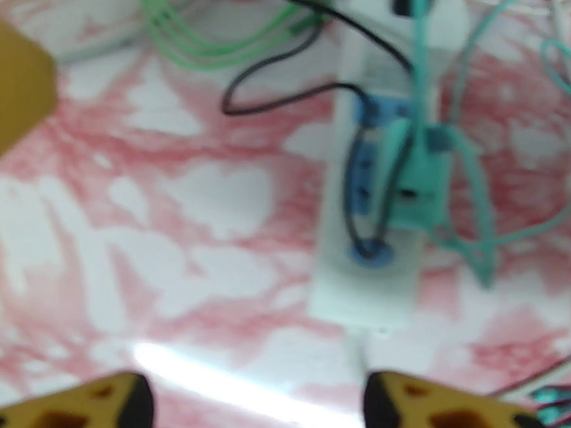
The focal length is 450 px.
Sliding the teal plug at <424, 179> straight sideways out of the frame, which way is the shorter trip, right or left?
right
If only the gripper can be moved, which way, right or left, should it go in the camera image to line up with the strip at <367, 272>?
right
